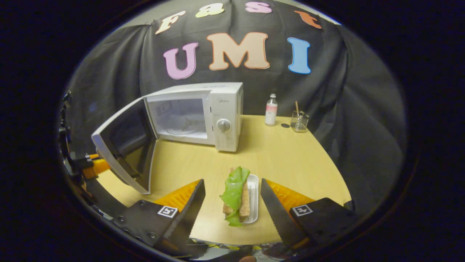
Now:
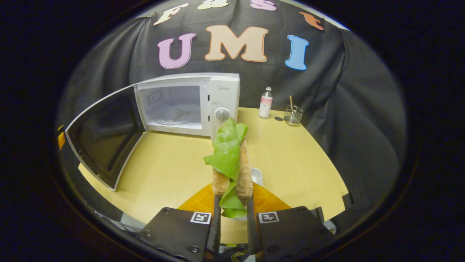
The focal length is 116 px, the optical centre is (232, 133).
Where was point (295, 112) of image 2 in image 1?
[302, 118]
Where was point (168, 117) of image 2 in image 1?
[177, 126]
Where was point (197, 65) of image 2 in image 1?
[203, 74]
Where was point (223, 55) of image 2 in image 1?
[226, 64]
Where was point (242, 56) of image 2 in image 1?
[245, 63]
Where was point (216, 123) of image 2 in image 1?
[219, 133]
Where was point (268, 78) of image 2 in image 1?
[273, 83]
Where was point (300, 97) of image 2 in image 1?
[306, 101]
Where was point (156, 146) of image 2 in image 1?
[168, 153]
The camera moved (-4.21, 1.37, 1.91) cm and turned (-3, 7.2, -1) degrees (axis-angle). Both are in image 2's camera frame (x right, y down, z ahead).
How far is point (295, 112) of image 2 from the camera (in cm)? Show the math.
Same point in image 1: (302, 118)
Lens distortion: too large to triangulate
Depth by eye ≈ 57.5 cm
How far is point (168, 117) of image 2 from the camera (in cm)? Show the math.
Same point in image 1: (177, 126)
Lens distortion: too large to triangulate
Depth by eye ≈ 44.1 cm
